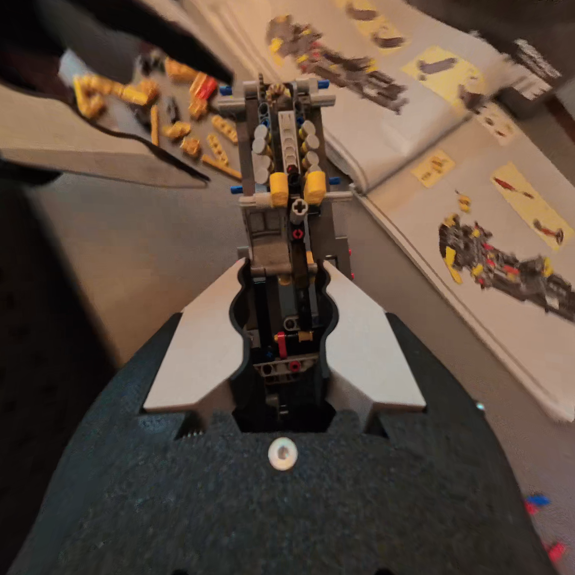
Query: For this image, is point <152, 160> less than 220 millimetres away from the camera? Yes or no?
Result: Yes
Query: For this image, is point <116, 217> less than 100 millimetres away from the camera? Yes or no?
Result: No
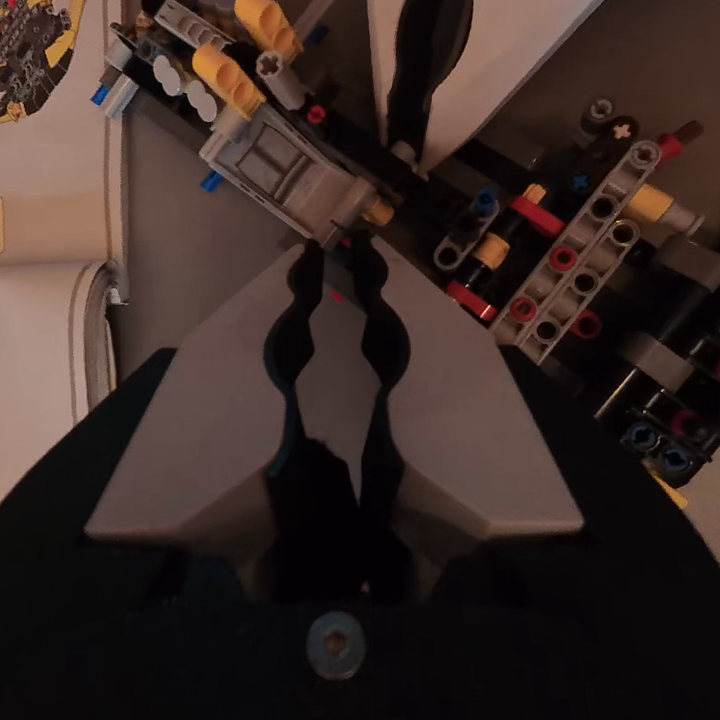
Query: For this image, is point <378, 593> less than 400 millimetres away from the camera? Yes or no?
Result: Yes
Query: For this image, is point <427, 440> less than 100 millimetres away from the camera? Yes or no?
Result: Yes
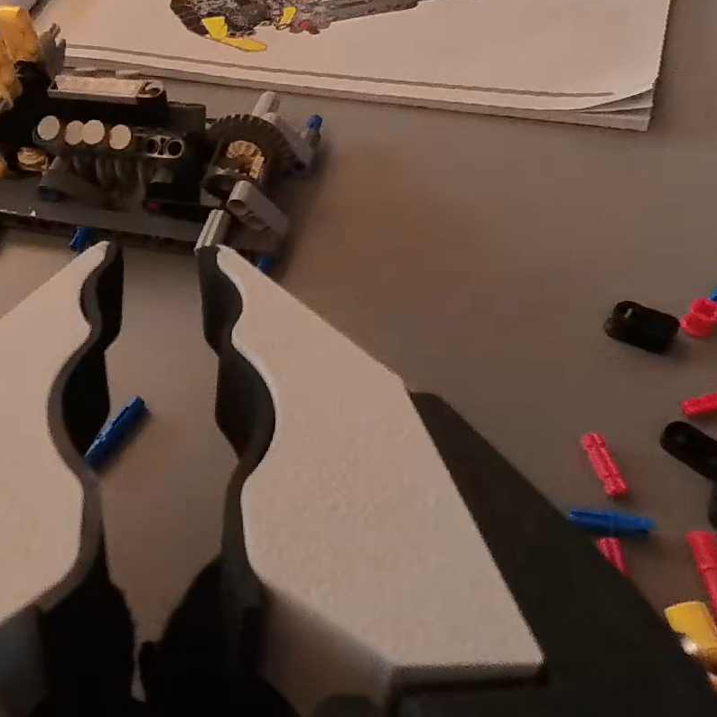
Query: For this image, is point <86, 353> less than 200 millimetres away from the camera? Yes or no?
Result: Yes
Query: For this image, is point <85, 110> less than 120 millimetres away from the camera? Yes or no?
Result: No
